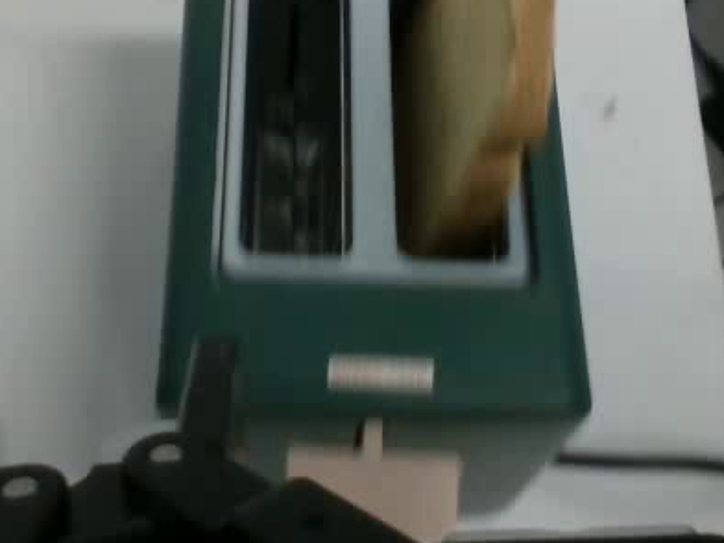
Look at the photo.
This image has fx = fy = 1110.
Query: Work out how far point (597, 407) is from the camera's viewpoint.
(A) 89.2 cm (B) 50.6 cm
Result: (B) 50.6 cm
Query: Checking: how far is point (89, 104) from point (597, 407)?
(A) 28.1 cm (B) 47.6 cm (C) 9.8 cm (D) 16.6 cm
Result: (A) 28.1 cm
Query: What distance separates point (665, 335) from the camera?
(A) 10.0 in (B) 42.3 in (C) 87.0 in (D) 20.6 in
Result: (D) 20.6 in
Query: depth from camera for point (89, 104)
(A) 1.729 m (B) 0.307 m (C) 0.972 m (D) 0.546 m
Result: (D) 0.546 m
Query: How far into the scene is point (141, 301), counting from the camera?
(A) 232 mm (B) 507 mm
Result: (B) 507 mm
